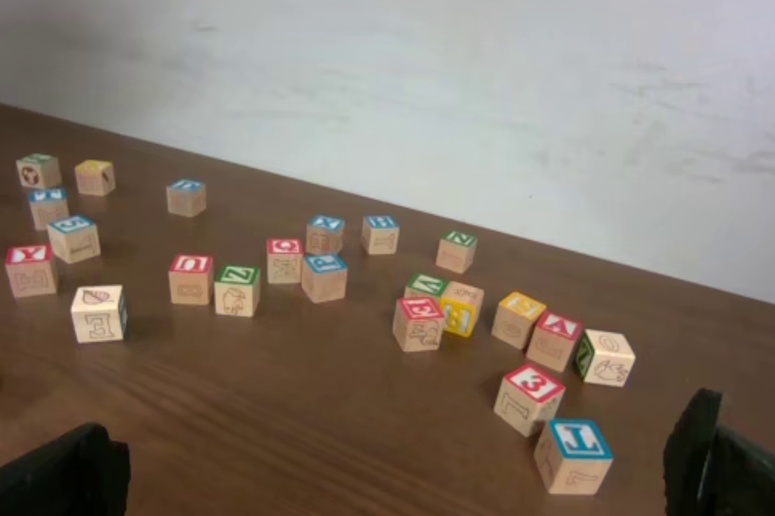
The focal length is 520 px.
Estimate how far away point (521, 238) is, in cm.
61.5
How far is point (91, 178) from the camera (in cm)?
57.8
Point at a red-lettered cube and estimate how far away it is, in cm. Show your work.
Pixel: (419, 318)
Endpoints: (419, 297), (419, 350)
Apparent size = 350 - 297 = 53 px
Real size ≈ 4.1 cm
Depth = focal length × real size / apparent size = 520 × 4.1 / 53 = 40.2 cm
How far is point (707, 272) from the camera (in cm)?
55.6
